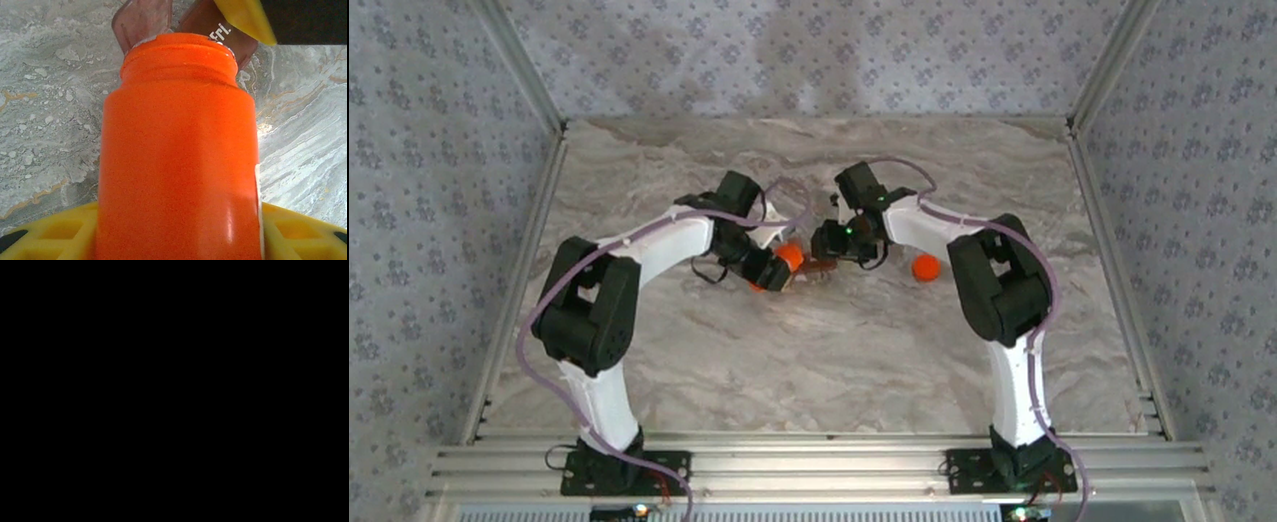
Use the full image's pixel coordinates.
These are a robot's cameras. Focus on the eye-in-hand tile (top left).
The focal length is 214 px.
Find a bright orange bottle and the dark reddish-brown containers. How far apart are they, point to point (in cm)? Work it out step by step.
Bright orange bottle: pixel (179, 152), depth ≈ 5.7 cm
Dark reddish-brown containers: pixel (214, 27), depth ≈ 10.4 cm
Offset in the image plane ≈ 5.9 cm
Depth offset = 10.4 − 5.7 = 4.7 cm
Distance = √(offset in the image plane² + depth offset²) = √(5.9² + 4.7²) = 7.5 cm
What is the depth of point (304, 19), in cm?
6.8
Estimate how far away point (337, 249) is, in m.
0.053
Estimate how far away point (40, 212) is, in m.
0.113
